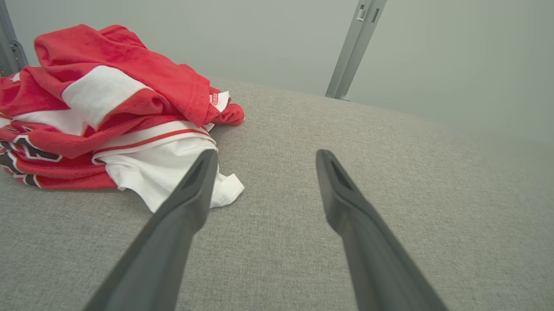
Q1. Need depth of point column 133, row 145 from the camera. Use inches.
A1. 7.6 in

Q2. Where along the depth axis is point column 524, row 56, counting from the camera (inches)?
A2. 26.2 in

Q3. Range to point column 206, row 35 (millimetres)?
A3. 623 mm

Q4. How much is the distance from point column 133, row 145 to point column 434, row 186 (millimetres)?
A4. 320 mm

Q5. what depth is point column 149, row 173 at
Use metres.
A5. 0.191 m

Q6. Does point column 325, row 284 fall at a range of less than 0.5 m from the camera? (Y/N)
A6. Y

